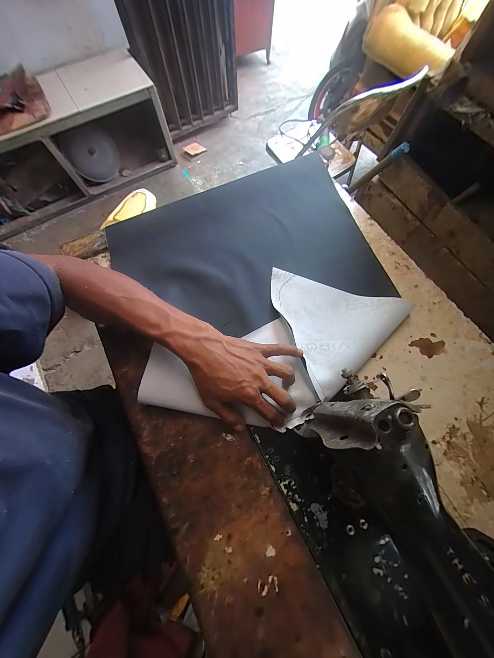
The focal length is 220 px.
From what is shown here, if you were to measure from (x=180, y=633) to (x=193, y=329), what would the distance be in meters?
1.142

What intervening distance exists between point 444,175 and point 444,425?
0.528 metres

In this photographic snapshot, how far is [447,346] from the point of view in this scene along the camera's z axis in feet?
1.198

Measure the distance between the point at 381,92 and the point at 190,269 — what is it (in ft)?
2.949

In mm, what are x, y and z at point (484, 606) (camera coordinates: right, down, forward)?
(147, 173, 134)

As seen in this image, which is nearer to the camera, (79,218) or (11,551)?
(11,551)

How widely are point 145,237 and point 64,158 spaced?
3.923 feet

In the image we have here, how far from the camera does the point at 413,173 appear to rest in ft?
1.553

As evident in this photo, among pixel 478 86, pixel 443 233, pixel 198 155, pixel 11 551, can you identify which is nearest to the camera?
pixel 11 551

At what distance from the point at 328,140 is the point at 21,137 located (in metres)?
1.422

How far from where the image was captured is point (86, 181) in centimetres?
123.1

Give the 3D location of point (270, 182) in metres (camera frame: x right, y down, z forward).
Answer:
(0.054, -0.335, 0.492)

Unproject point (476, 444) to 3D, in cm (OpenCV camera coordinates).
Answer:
(33.6, 16.9, 31.5)

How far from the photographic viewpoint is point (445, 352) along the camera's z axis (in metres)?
0.362

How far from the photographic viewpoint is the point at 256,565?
0.271 m

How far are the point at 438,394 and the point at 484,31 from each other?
54.8cm

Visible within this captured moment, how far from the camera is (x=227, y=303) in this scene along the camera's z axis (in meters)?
0.392

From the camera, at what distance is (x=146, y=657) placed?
69.7 cm

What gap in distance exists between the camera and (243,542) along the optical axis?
27.9 centimetres

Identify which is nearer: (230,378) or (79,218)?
(230,378)

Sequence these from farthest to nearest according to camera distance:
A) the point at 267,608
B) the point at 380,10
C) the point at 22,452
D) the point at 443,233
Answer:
the point at 380,10 → the point at 443,233 → the point at 267,608 → the point at 22,452

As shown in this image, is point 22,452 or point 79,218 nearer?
point 22,452

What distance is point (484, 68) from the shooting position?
1.097 ft
